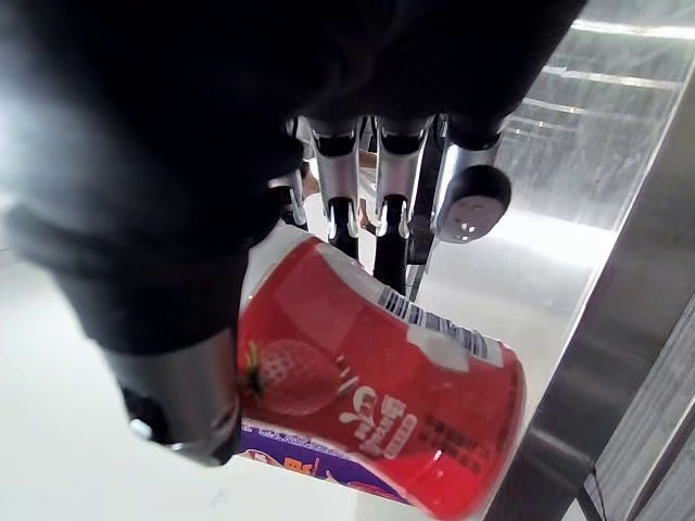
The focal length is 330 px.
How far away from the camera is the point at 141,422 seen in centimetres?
7.3

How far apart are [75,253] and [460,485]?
4.09 inches

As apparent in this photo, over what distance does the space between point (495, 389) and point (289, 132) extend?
8.9 centimetres

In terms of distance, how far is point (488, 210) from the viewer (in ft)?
0.382

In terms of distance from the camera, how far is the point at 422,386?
3.68 inches

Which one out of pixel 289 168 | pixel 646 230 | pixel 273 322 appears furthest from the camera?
pixel 646 230

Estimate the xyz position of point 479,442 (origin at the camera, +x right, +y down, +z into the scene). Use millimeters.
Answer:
(39, 47, 91)

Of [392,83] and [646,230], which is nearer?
[392,83]

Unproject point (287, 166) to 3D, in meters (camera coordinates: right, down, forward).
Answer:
(-0.010, -0.020, 0.061)

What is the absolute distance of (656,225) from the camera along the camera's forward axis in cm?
17.4

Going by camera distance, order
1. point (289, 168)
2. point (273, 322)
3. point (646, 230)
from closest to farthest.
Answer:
point (289, 168), point (273, 322), point (646, 230)

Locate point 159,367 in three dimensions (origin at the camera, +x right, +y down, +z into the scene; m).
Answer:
(-0.036, 0.019, 0.066)

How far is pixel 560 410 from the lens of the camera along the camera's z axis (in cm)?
23.2

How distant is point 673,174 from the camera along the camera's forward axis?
166mm

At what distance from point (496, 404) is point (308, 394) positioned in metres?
0.054

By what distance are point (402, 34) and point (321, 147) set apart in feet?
0.270

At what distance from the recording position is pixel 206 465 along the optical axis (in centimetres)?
8.4

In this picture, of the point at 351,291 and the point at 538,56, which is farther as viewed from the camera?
the point at 351,291

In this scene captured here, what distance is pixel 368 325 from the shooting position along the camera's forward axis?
3.81 inches

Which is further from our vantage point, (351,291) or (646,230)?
(646,230)

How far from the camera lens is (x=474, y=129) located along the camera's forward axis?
0.099 metres

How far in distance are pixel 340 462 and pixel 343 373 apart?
0.064 m
